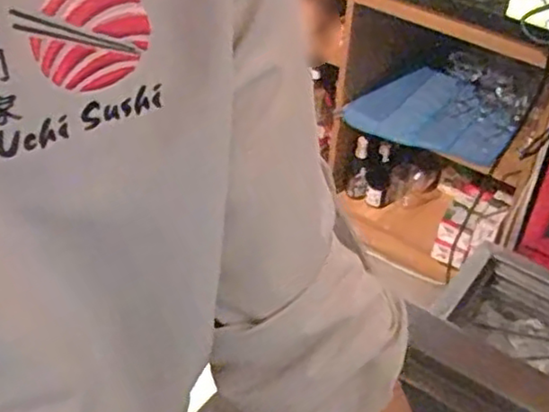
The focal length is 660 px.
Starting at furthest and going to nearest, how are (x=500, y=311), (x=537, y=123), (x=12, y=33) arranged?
1. (x=537, y=123)
2. (x=500, y=311)
3. (x=12, y=33)

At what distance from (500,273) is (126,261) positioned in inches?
35.04

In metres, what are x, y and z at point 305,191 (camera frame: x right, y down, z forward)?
(0.015, -0.007, 0.312)

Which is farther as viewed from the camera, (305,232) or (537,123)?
(537,123)

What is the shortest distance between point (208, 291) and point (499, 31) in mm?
1112

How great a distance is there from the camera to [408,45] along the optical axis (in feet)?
5.483

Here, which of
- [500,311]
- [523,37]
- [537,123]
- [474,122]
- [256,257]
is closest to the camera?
[256,257]

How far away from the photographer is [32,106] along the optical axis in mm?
224

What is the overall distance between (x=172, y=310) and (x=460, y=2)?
1.166m

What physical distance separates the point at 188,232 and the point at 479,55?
4.482 ft

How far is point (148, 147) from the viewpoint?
25.5 centimetres

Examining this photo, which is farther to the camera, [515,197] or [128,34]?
[515,197]

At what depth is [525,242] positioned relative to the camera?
1.496 meters

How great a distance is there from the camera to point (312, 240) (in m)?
0.319

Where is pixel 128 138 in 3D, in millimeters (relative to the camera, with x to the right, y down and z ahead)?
(-53, -25, 249)

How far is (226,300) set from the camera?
0.316 meters

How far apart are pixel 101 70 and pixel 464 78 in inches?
57.32

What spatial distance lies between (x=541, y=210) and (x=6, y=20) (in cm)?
142.9

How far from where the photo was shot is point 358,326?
1.100 ft

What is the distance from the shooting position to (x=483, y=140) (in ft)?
5.048

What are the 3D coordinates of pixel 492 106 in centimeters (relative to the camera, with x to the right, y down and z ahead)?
(51.7, -23.5, 151.5)

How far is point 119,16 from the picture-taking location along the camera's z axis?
0.227m

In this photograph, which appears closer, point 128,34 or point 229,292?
point 128,34
